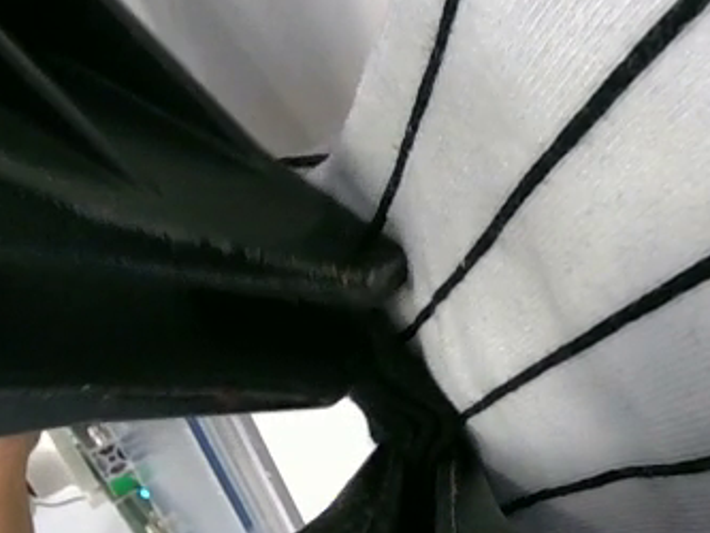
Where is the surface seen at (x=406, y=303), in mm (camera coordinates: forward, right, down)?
(126, 8, 6)

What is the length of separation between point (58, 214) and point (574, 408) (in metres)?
0.065

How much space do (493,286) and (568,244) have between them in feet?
0.058

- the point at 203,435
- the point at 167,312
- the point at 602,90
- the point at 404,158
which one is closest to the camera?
the point at 602,90

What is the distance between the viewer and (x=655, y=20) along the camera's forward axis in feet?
0.223

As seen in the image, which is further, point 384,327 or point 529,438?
point 384,327

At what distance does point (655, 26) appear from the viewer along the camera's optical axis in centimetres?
6.8

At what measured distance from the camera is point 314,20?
12.5 cm

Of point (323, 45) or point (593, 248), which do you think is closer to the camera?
point (593, 248)

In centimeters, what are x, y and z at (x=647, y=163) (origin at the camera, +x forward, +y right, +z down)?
(7.6, 2.7, -1.0)

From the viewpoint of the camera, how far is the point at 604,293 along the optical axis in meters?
0.087

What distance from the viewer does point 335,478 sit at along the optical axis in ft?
0.773

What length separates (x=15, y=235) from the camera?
10.0 cm

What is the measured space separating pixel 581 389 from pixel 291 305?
58 mm

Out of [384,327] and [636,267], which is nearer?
[636,267]

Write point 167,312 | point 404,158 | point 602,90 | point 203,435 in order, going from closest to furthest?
point 602,90, point 404,158, point 167,312, point 203,435

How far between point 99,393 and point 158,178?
3.0 centimetres

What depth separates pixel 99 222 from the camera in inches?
4.00

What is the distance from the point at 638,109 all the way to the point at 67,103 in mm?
74

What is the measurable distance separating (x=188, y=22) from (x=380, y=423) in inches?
3.34

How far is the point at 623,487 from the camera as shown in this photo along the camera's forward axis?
9.9cm

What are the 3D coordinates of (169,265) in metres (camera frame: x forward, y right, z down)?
(0.106, -0.022, 0.000)

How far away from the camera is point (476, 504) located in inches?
4.20
